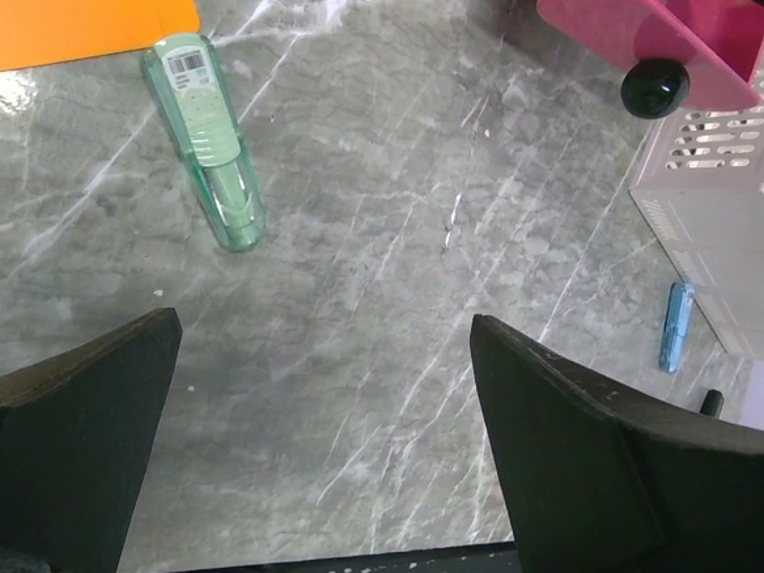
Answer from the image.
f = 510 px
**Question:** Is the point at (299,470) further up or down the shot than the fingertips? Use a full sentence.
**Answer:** In the shot, the point at (299,470) appears further down.

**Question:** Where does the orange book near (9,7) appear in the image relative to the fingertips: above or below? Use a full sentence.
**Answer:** In the image, the orange book near (9,7) is above the fingertips.

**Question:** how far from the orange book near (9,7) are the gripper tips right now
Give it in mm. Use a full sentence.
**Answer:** The distance separating the orange book near (9,7) from the fingertips is 145mm.

